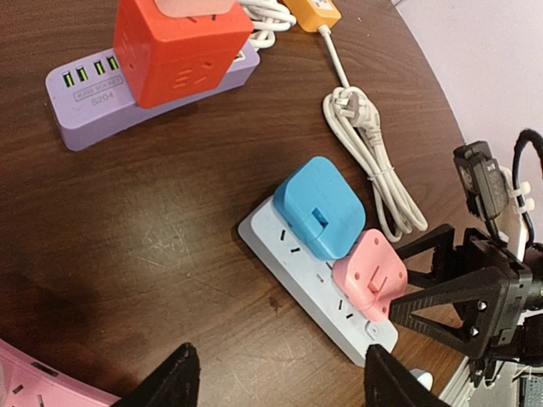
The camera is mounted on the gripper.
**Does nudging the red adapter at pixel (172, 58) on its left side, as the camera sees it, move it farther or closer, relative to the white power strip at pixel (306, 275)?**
closer

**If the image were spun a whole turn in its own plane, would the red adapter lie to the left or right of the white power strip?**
left

